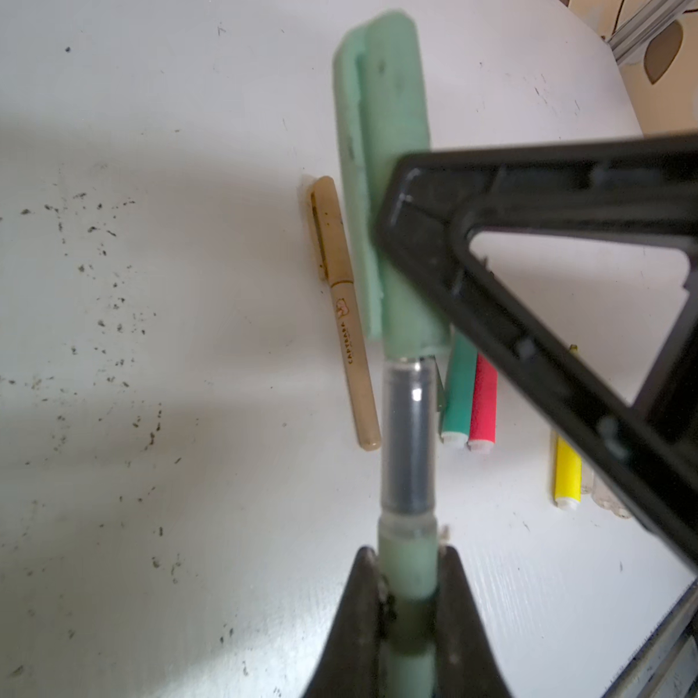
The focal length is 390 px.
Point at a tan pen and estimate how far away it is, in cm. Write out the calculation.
Pixel: (336, 270)
Edges: (319, 178), (369, 450)
Size in pixels = sqrt((369 - 319)**2 + (450 - 178)**2) = 277 px
Actual size ~ 13.4 cm
Depth = focal length * actual size / size in pixels = 390 * 13.4 / 277 = 18.9 cm
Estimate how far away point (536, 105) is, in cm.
42.1
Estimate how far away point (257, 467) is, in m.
0.159
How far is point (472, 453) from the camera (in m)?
0.229
